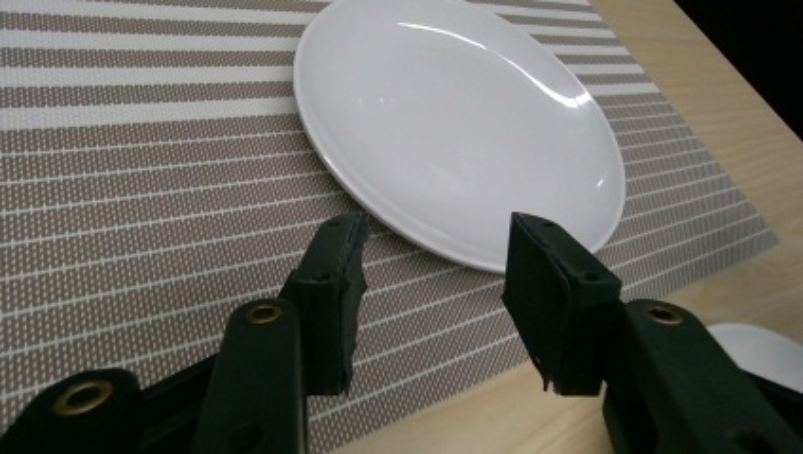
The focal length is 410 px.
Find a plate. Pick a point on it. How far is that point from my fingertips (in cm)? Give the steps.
Where the fingertips would meet: at (436, 254), depth: about 11.4 cm
Plate: at (459, 127), depth: about 24.2 cm
Ahead = object depth - fingertip depth = 24.2 - 11.4 = 12.8 cm
Right of the fingertips: about 2.4 cm
Down from the fingertips: about -6.6 cm
Straight-line distance = sqrt(ahead^2 + right^2 + down^2) = sqrt(12.8^2 + 2.4^2 + (-6.6)^2) = 14.6 cm
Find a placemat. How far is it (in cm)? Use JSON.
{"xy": [171, 192], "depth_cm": 16.8}
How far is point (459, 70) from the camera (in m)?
0.266
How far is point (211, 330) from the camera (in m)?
0.150
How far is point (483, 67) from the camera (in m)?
0.276
